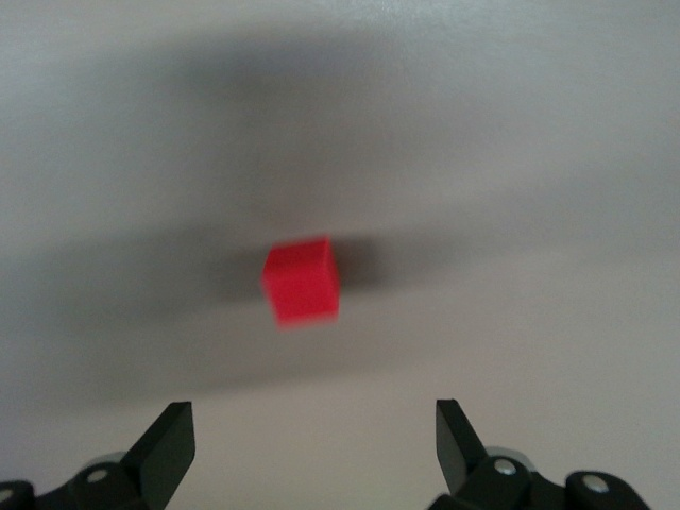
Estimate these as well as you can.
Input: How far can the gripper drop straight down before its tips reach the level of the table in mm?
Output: 97 millimeters.
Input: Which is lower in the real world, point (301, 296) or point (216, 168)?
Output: Point (216, 168).
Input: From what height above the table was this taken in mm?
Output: 210 millimeters.
